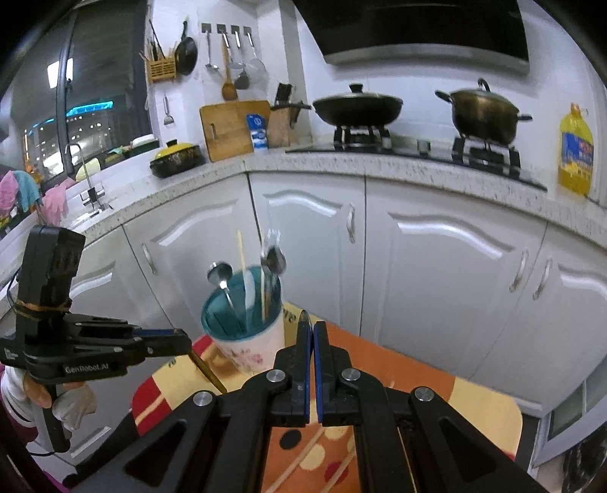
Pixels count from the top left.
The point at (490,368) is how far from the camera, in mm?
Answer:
500 millimetres.
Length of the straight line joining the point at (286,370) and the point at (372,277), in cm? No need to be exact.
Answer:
61 centimetres.
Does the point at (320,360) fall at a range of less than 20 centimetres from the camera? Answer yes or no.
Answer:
Yes.
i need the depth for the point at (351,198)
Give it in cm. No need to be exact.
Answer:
58 centimetres.
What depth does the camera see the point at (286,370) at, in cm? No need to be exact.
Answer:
9 centimetres.
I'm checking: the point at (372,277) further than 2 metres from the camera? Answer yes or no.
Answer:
No.
